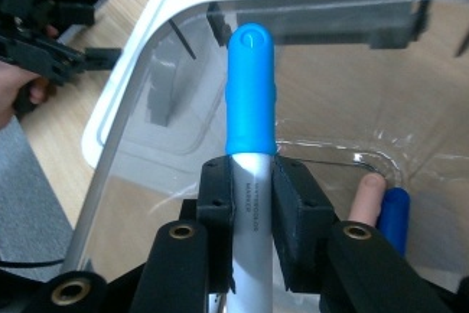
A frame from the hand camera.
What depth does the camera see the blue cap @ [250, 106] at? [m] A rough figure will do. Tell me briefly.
From the viewpoint of this photo, the blue cap @ [250, 106] is 0.11 m away.
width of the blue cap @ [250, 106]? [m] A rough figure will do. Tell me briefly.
Side to side, the width of the blue cap @ [250, 106] is about 0.02 m.
